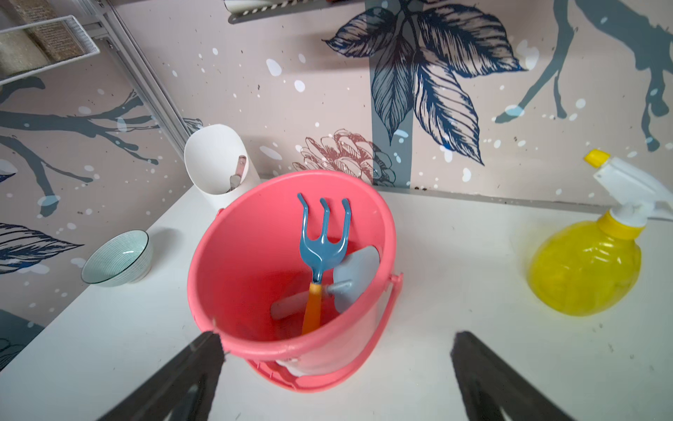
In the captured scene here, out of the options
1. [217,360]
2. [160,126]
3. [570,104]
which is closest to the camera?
[217,360]

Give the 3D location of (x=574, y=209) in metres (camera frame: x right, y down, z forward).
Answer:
(0.437, 0.002, 0.434)

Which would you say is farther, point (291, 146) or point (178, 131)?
point (178, 131)

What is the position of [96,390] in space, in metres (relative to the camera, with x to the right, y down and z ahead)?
(-0.350, 0.247, 0.343)

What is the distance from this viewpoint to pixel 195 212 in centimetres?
59.0

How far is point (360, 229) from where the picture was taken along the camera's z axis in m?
0.30

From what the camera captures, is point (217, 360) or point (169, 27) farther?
point (169, 27)

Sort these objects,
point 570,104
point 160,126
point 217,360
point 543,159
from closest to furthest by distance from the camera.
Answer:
1. point 217,360
2. point 570,104
3. point 543,159
4. point 160,126

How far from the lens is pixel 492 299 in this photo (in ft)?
1.12

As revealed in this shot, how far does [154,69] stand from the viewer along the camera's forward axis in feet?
1.89

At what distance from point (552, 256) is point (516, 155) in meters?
0.23

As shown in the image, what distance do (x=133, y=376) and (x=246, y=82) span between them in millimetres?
536

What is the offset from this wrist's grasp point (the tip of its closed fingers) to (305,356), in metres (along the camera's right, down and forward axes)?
(-0.025, 0.054, 0.083)

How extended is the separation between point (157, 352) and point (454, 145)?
2.046 feet

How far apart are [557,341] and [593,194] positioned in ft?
1.02

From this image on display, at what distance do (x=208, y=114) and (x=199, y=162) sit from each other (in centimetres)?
21.5

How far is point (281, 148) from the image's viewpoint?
2.030ft

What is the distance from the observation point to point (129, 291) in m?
0.46

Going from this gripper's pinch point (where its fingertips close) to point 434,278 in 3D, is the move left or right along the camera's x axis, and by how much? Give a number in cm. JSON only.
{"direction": "right", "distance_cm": 15.3}

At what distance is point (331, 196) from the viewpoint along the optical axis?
0.31m

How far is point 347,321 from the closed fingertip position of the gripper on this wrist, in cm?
8.6

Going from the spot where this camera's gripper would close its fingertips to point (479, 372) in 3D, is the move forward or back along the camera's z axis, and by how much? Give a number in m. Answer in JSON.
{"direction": "back", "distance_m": 0.018}

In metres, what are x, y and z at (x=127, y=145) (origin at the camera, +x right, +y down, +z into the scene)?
(-0.514, -0.143, 0.575)

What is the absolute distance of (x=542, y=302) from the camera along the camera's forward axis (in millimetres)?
329

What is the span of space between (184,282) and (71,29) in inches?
17.37

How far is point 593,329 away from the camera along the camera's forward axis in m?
0.30
